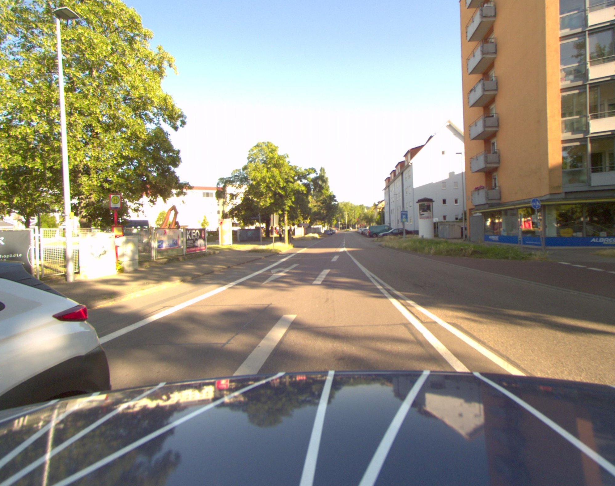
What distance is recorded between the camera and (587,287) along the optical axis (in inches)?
282

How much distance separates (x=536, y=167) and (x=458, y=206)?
102 feet

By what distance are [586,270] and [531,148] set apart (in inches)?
414

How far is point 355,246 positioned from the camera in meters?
26.0

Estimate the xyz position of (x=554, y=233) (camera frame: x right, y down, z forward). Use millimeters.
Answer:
(14423, -516, 15159)

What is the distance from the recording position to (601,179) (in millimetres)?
12940

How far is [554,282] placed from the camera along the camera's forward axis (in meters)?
7.90

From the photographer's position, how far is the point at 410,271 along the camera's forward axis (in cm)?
1087

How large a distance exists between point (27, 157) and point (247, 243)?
2282 centimetres

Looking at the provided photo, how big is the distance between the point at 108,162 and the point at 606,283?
18133 millimetres

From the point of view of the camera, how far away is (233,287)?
926cm

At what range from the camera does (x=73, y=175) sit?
51.9 feet

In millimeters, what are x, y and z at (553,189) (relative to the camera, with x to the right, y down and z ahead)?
(13245, -2835, 13924)

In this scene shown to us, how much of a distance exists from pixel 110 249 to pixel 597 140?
23159 mm

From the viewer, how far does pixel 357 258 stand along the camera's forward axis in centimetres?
1584

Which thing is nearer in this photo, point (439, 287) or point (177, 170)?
point (439, 287)

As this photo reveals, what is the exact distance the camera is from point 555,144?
13.7m

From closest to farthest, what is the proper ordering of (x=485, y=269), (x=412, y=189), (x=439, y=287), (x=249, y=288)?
(x=439, y=287), (x=249, y=288), (x=485, y=269), (x=412, y=189)

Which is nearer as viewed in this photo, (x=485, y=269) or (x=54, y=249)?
(x=54, y=249)

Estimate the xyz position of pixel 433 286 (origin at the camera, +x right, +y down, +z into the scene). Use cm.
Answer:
(367, 127, 793)

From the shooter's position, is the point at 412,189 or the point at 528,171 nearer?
the point at 528,171

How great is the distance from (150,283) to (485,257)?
46.7ft

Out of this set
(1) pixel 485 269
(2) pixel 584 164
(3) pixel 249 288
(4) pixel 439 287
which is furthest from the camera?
(2) pixel 584 164
